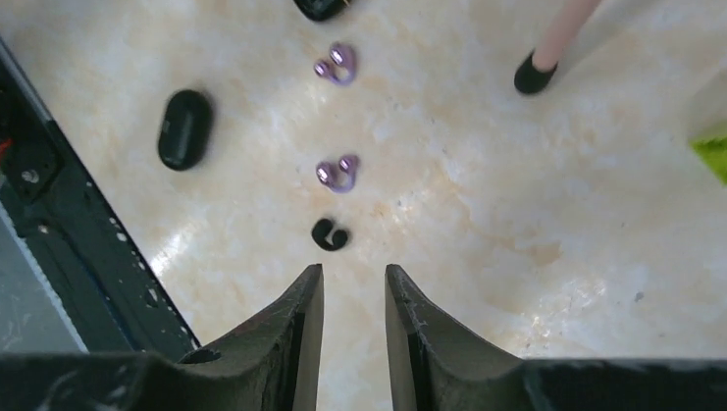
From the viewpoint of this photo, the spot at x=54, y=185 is 42.4cm away.
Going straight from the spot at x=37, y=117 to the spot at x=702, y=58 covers 54.5cm.
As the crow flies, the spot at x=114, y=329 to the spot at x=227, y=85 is 25.8cm.
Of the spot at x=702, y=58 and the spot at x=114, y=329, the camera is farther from the spot at x=114, y=329.
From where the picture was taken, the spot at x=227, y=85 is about 34.4cm away.
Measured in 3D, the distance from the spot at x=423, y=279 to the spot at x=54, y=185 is 38.1cm.
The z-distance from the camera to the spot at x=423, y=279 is 29.7cm.
